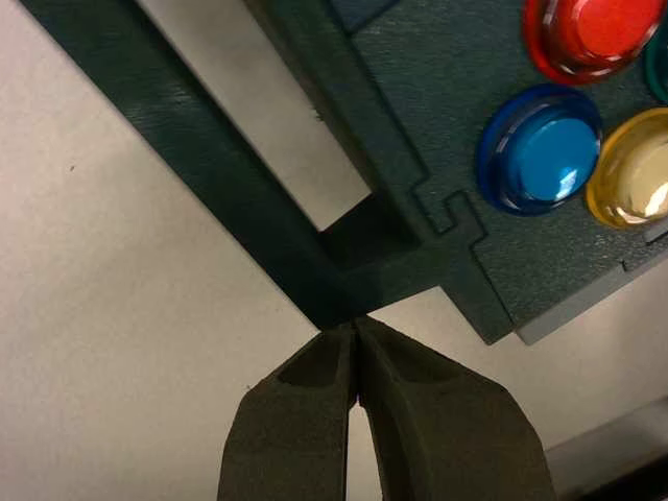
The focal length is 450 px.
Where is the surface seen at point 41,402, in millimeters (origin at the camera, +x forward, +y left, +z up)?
(220, 146, -76)

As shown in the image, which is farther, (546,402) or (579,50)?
(546,402)

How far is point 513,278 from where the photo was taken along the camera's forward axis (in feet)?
0.437

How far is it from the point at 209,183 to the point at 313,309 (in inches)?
1.72

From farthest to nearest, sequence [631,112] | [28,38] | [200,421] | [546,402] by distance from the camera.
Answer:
[546,402], [200,421], [28,38], [631,112]

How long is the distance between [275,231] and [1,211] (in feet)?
0.456

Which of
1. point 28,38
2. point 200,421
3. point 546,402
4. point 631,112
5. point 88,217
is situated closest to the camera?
point 631,112

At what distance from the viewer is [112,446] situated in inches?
9.46

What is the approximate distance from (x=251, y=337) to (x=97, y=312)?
7.2cm

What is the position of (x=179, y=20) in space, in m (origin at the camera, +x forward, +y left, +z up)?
(0.162, 0.056, 0.084)

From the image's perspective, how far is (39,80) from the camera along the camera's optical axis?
0.528 ft

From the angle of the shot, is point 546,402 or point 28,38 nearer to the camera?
point 28,38

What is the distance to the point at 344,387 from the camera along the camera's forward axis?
3.47 inches

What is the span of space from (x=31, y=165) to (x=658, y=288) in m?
0.334

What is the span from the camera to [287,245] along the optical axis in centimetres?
11.0

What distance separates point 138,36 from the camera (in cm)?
8.3

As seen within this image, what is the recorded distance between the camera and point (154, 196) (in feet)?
0.616

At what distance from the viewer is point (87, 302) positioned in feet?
0.662

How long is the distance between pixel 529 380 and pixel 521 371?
1.2cm

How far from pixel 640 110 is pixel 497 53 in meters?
0.044

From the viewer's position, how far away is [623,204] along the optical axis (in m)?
0.118

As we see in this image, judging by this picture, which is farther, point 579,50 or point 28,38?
point 28,38

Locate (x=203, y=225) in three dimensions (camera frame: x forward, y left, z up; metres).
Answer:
(0.197, 0.058, 0.011)
